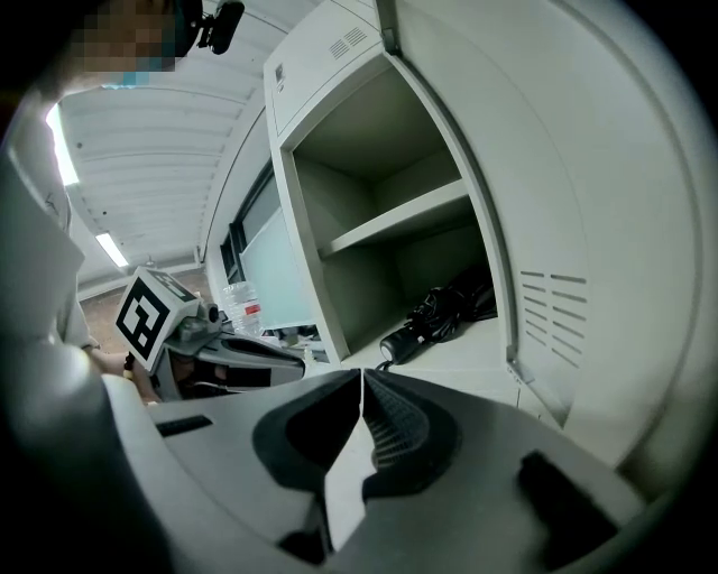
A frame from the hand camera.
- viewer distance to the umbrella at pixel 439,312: 239 millimetres
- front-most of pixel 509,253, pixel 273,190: Pixel 509,253
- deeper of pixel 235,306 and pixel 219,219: Pixel 219,219
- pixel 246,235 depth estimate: 2315 millimetres
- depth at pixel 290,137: 237 millimetres
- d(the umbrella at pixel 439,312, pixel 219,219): 3205 millimetres
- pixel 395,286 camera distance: 565 millimetres
